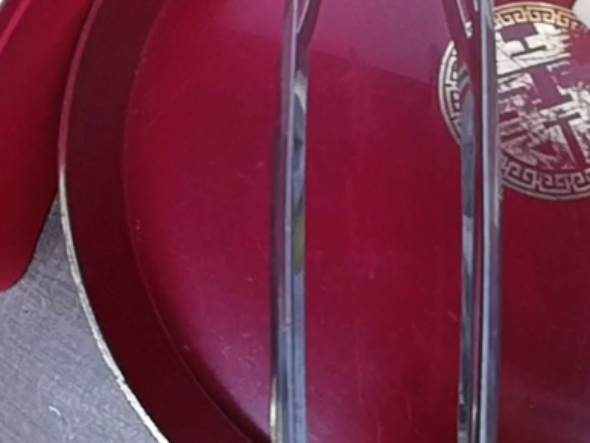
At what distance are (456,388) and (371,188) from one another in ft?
0.207

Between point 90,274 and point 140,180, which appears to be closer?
point 90,274

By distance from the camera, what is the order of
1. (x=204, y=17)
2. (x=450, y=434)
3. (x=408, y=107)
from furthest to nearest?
(x=204, y=17)
(x=408, y=107)
(x=450, y=434)

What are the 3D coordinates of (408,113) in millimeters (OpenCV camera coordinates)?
(34, -33, 153)

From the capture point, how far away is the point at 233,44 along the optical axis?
0.170m

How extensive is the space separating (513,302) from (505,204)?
29mm

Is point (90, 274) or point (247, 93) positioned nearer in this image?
point (90, 274)

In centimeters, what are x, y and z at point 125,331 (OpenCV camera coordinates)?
(-4.9, 3.0, 14.0)

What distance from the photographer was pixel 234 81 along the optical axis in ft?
0.548

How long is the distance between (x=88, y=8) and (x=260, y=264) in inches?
4.14

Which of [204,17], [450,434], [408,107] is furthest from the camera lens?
[204,17]

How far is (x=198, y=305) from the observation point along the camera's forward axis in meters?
0.154

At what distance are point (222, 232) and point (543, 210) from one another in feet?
0.316

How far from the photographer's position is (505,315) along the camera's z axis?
135 mm

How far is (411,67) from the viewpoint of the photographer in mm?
156

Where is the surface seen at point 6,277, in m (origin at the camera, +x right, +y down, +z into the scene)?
(-0.105, 0.019, 0.168)

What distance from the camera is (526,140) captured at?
14.3 centimetres

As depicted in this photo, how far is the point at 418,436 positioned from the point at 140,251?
101mm

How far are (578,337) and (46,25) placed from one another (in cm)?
18.7

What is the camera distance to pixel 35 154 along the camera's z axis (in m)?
0.161

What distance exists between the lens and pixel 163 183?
164 mm

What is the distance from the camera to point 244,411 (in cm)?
14.4

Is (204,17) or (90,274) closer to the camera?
(90,274)
